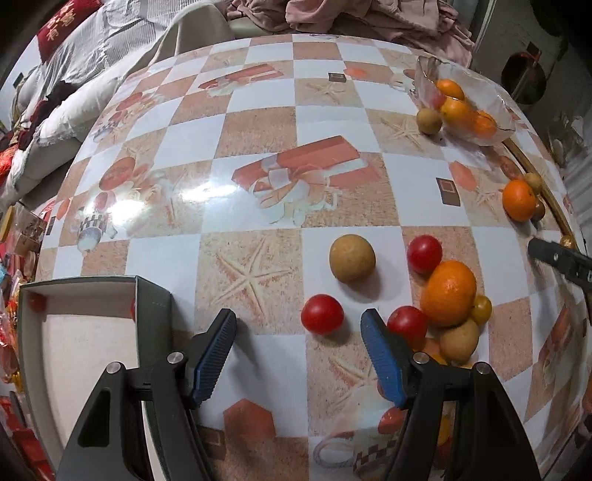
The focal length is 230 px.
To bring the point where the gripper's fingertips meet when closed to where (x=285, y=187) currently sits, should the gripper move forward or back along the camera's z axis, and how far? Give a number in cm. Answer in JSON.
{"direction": "forward", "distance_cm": 2.1}

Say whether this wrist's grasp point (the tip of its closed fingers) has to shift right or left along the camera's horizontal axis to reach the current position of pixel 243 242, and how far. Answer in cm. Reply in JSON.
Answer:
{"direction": "left", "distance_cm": 3.4}

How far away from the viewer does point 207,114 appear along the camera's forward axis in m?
0.184

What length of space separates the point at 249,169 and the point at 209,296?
9.3cm

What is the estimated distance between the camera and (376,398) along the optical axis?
107 millimetres

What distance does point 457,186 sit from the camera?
15.2 cm

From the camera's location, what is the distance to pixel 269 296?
0.421 ft

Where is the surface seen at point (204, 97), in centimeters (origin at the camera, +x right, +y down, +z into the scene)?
(-10.6, -17.5, 19.7)

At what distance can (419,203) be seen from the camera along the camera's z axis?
146mm

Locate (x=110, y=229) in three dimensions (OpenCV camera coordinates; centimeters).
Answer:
(-16.1, -2.0, 14.6)

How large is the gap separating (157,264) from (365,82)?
10.81 inches

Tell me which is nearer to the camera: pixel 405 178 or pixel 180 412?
pixel 180 412

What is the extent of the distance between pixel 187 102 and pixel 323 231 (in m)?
0.220

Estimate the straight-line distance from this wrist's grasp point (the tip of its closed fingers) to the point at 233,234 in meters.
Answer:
0.063

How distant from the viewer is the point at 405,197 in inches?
5.82

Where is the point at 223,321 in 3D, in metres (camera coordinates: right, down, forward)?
(-0.036, 0.033, 0.102)

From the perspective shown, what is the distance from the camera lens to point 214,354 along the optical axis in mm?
84

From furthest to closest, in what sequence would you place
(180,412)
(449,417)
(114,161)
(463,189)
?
(114,161), (463,189), (449,417), (180,412)

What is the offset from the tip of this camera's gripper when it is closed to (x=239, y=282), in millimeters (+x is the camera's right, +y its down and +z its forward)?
(-34, -17, 0)

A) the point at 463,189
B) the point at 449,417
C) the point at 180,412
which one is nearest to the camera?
the point at 180,412

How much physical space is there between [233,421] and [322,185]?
0.163 meters

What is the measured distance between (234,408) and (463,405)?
4.59 inches

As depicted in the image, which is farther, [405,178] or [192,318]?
[405,178]

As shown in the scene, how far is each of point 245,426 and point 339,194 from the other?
0.159 meters

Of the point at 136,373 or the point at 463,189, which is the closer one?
the point at 136,373

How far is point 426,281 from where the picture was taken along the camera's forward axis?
0.128m

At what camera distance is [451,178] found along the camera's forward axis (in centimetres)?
15.4
